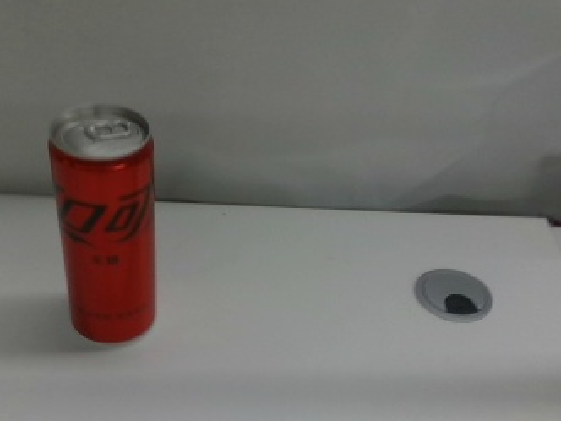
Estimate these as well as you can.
Estimate the can @ <105, 225>'s real width, not how big it looks in the image.
A: 97 mm
B: 54 mm
C: 172 mm
B
How long is the can @ <105, 225> please?
A: 45 mm
B: 276 mm
C: 83 mm
D: 151 mm
D
